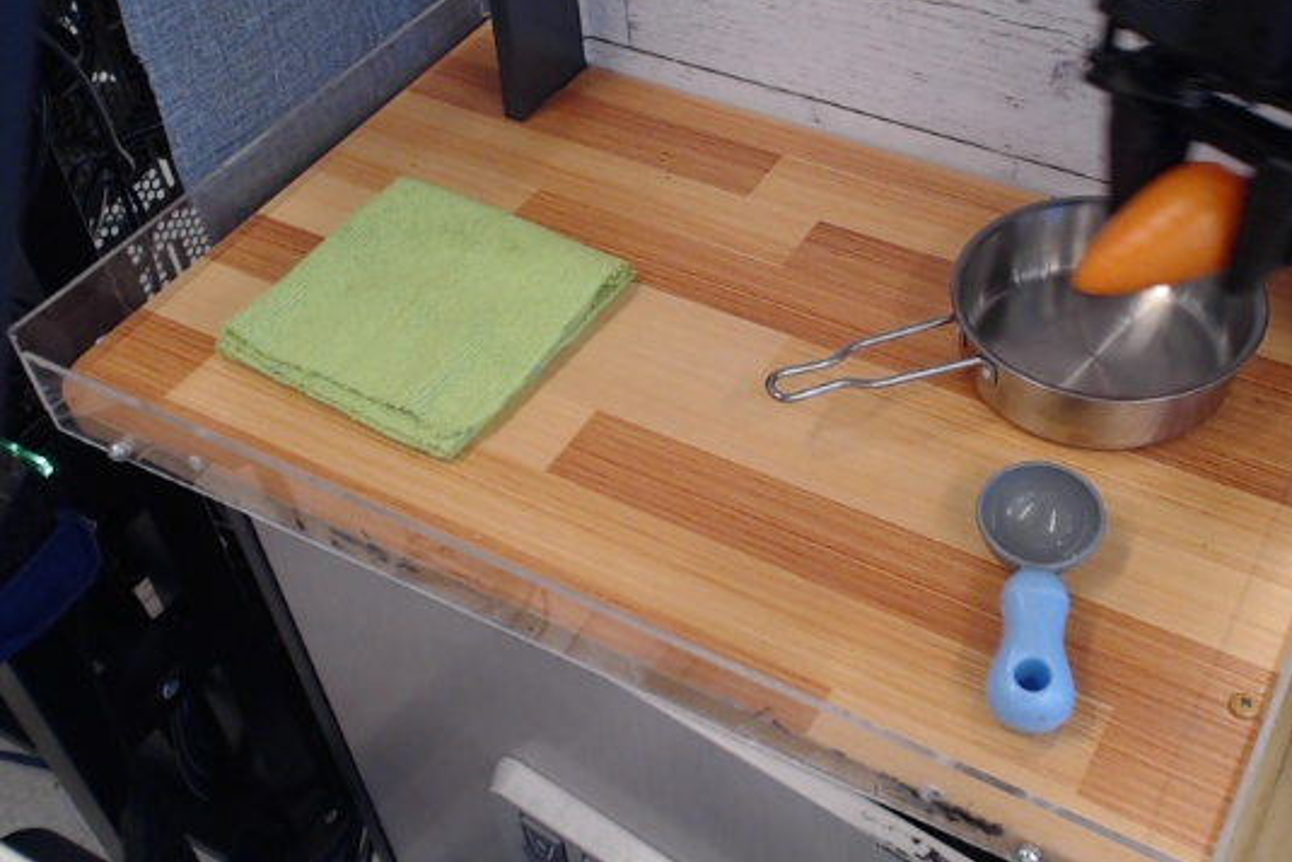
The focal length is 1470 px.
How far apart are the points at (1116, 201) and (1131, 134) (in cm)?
2.7
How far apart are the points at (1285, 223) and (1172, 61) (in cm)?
6.0
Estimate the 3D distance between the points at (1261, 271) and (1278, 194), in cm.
2.9
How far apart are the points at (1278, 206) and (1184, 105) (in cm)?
4.4
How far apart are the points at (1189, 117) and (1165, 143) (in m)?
0.018
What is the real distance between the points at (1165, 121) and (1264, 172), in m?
0.043
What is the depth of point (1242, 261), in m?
0.426
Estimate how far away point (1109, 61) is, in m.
0.441
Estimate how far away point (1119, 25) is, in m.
0.435
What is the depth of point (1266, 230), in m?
0.412
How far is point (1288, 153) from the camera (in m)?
0.398
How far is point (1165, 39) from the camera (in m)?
0.414
